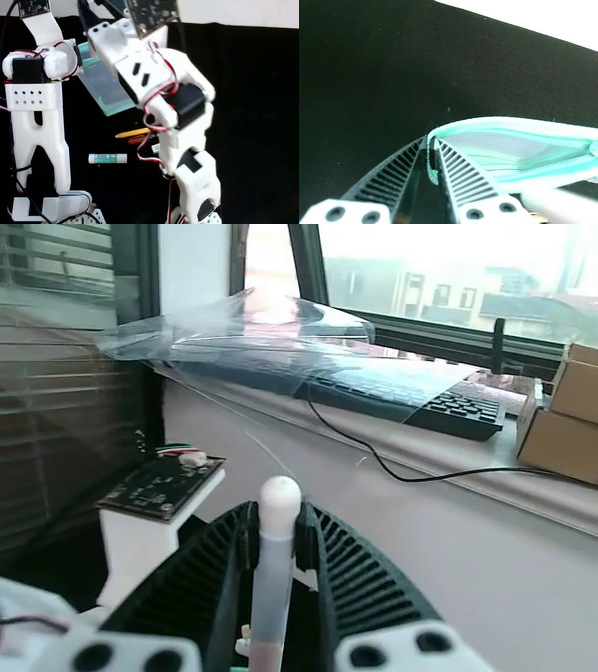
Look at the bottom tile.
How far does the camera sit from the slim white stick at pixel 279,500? About 0.127 meters.
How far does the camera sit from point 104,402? About 0.676 meters.
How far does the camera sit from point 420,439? About 0.436 meters.
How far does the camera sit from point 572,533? About 0.382 meters.
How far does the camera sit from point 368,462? About 0.492 meters.
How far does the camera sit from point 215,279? About 0.740 meters.
